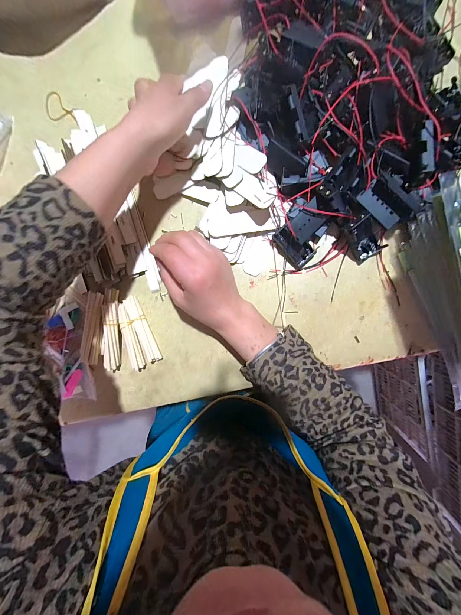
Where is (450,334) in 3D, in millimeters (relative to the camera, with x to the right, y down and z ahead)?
(279, 35, 309)

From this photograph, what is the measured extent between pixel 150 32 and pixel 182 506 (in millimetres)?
593

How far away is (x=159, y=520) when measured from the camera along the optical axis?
18.1 cm

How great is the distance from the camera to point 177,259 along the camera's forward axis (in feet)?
0.865

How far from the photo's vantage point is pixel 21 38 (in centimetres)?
36.5

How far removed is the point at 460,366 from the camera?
0.306 meters

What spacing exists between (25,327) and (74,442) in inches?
46.74

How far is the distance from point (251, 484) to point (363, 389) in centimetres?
104.7

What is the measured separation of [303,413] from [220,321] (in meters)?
0.152

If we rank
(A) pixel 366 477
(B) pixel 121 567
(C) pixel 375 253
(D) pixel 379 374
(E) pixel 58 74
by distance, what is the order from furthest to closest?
(D) pixel 379 374, (E) pixel 58 74, (C) pixel 375 253, (A) pixel 366 477, (B) pixel 121 567

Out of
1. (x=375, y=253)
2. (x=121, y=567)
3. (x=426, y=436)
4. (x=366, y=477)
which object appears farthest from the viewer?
(x=426, y=436)

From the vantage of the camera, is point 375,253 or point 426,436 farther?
point 426,436

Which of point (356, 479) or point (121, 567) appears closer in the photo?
point (121, 567)

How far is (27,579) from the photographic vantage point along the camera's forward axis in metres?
0.130

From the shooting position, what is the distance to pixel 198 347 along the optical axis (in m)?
0.370

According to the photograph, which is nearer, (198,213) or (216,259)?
(216,259)

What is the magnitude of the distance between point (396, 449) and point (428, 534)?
0.069 m

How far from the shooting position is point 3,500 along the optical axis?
0.146 metres

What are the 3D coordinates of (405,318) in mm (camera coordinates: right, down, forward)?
(241, 16, 334)

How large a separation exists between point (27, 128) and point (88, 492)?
20.22 inches

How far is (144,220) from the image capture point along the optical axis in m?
0.367

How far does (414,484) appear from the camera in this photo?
22.9 centimetres

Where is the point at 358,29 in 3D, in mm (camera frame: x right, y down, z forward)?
(162, -352, 308)
